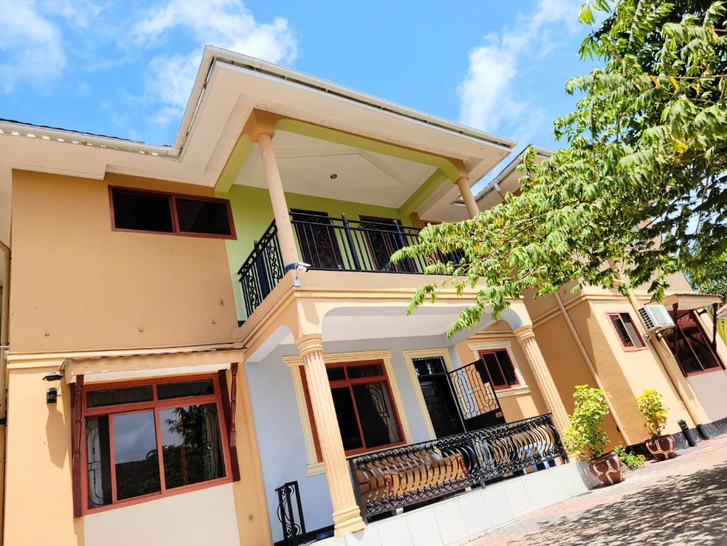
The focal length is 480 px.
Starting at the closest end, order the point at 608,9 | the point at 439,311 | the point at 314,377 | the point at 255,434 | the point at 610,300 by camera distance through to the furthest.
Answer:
the point at 608,9, the point at 314,377, the point at 255,434, the point at 439,311, the point at 610,300

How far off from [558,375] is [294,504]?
27.0ft

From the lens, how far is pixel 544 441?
8500 mm

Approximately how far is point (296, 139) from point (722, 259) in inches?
272

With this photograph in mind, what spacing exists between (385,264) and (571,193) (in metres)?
6.07

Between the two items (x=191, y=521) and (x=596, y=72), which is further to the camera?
(x=191, y=521)

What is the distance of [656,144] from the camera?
3955 millimetres

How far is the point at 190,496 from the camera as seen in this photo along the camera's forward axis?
6.60m

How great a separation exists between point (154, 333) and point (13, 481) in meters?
2.51

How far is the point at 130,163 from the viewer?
316 inches

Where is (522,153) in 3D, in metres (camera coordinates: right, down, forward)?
(2.32, -1.73, 7.02)

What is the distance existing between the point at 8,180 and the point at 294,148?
4616mm

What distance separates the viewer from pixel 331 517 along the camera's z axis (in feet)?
24.2

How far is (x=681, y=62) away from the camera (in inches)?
159

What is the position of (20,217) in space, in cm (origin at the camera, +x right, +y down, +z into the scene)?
(-512, -83, 721)

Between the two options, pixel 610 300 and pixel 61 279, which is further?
pixel 610 300

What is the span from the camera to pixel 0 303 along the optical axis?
31.2 ft

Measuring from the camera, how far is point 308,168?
9719mm

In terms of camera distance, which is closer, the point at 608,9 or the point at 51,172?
the point at 608,9

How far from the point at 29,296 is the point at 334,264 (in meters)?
5.25

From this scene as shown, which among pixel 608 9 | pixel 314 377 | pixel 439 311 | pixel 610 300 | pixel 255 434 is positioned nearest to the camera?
pixel 608 9

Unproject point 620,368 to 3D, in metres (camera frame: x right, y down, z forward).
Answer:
(5.96, 2.22, 11.20)

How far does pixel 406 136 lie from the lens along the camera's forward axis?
30.1 ft
